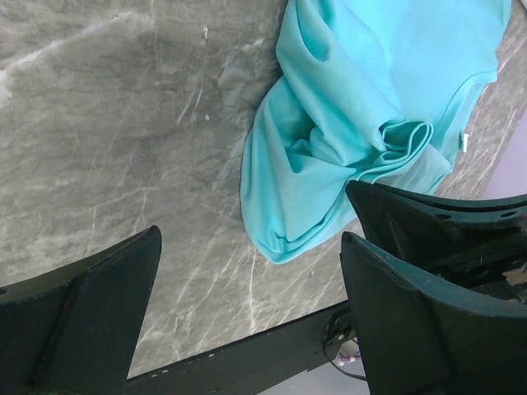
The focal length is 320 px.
(1) teleop check: sideways distance from claw to the black rail located at column 247, row 350? Don't guess: give "None" if it isn't shown.
Solution: left by 1.3 cm
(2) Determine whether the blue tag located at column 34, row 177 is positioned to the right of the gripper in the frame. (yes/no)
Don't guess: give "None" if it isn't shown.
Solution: None
